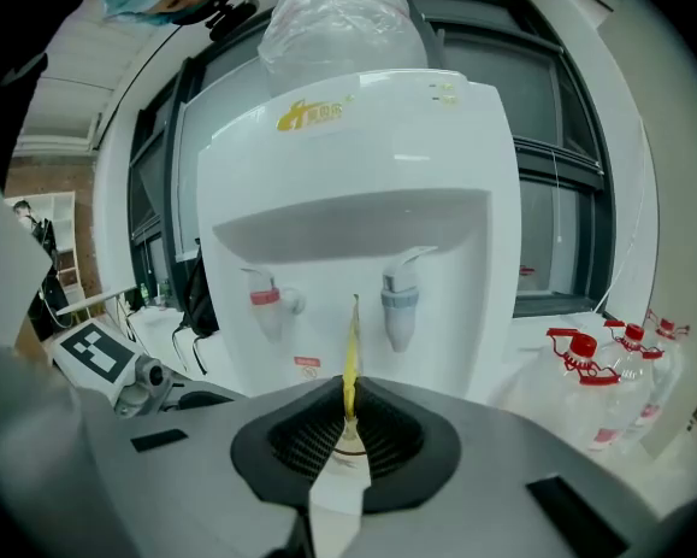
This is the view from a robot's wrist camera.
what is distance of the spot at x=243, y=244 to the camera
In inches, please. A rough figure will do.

7 inches

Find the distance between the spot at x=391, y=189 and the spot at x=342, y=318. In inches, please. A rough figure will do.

5 inches

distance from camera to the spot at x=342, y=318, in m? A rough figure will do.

0.18 meters

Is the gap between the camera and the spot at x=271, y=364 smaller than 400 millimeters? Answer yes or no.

yes

